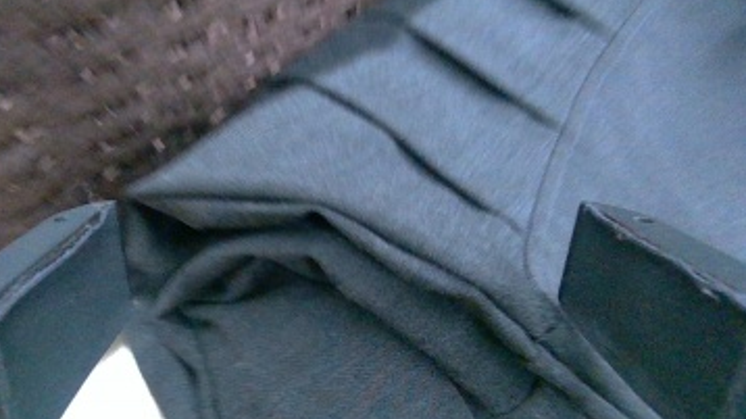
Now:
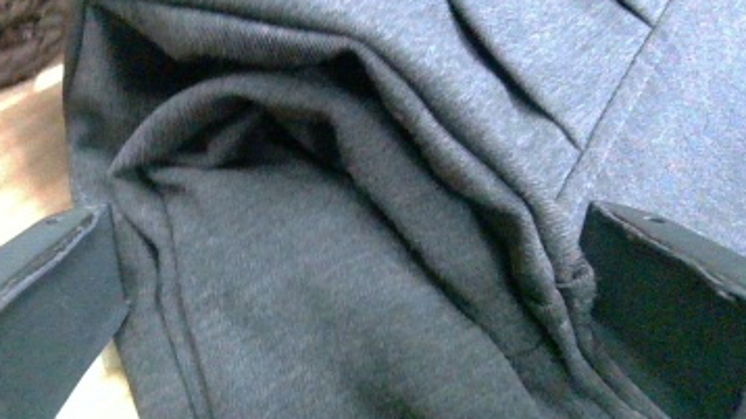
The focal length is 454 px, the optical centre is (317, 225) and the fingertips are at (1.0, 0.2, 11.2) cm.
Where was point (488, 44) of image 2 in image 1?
[433, 166]
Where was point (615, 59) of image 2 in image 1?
[536, 160]
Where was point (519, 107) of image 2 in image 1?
[468, 209]
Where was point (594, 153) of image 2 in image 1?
[536, 237]
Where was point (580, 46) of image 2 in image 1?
[507, 154]
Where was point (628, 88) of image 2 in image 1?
[549, 182]
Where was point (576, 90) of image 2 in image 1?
[510, 189]
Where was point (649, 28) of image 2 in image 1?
[558, 131]
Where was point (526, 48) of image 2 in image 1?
[464, 164]
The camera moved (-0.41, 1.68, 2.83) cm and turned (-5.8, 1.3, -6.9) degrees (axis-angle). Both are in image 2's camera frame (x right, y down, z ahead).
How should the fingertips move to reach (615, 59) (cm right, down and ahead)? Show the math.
In image 1: (536, 160)
Lens distortion: small
Corrected for the turn = (536, 160) rotated by (5.8, -1.3, 6.9) degrees = (536, 140)
Disparity in y = 140 - 59 = 81 px
Pixels from centre = 140 - 225 = -85 px
Depth = (focal length × move down - pixels from centre × move ahead) / disparity = (454 × 1.68 - (-85) × 2.83) / 81 = (762.72 - (-240.55)) / 81 = 1003.27 / 81 = 12.4 cm
Right of the camera ≈ 8.3 cm
Down from the camera ≈ -4.6 cm
From the fingertips = (right, down, depth) - fingertips = (8.3, -4.6, 12.4) - (1.0, 0.2, 11.2) = (7.3, -4.8, 1.2) cm
Would closing now pinch that exact spot? no
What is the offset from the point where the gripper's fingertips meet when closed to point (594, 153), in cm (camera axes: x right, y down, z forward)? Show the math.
In image 1: (536, 237)
Lens distortion: small
Corrected for the turn = (536, 237) rotated by (5.8, -1.3, 6.9) degrees = (523, 217)
Disparity in x = 523 - 594 = -71 px
Pixels from centre = 523 - 317 = 206 px
Depth = (focal length × move right - pixels from centre × move ahead) / disparity = (454 × (-0.41) - 206 × 2.83) / (-71) = (-186.14 - 582.98) / (-71) = -769.12 / (-71) = 10.8 cm
Right of the camera = (x - centre x) × depth / focal length = (594 - 317) × 10.8 / 454 = 6.6 cm
Down from the camera = (y - centre y) × depth / focal length = (153 - 225) × 10.8 / 454 = -1.7 cm
From the fingertips = (right, down, depth) - fingertips = (6.6, -1.7, 10.8) - (1.0, 0.2, 11.2) = (5.6, -1.9, -0.4) cm
Would closing now pinch that exact spot? no
